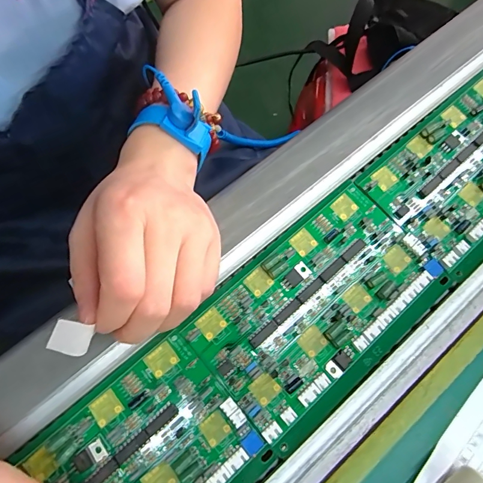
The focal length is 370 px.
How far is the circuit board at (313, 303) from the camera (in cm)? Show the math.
Opposite edges: (241, 409), (413, 236)
Physical size ≈ 15.6 cm
Apparent size = √((413 - 241)² + (409 - 236)²) = 244 px
Distance from the camera = focal length × physical size / apparent size = 370 × 15.6 / 244 = 23.7 cm
